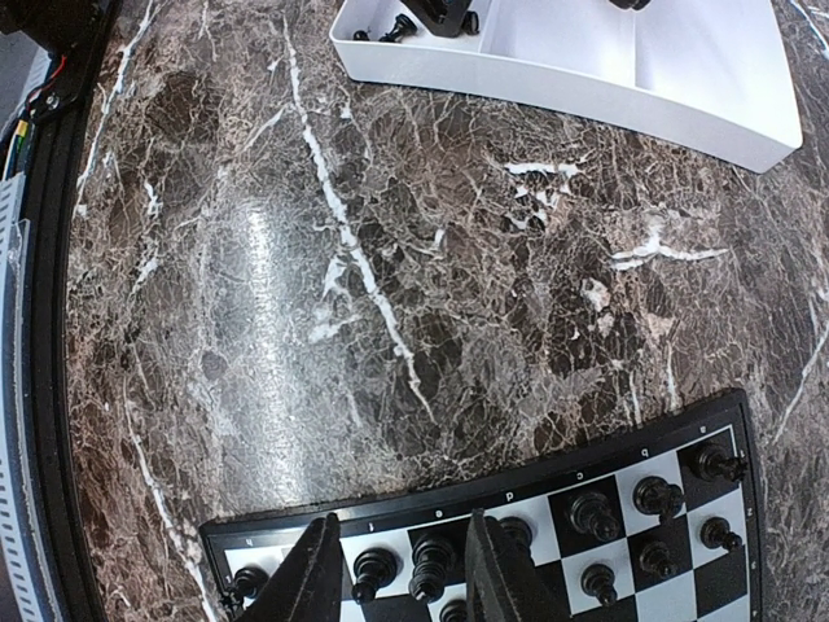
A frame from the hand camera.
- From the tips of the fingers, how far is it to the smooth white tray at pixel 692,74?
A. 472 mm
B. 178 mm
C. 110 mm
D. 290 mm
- D.
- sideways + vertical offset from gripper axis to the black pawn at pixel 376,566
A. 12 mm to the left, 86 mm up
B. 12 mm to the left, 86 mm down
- B.
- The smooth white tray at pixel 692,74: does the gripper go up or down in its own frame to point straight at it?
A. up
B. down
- A.
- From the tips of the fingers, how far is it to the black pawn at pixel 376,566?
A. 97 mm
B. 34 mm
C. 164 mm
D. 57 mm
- A.
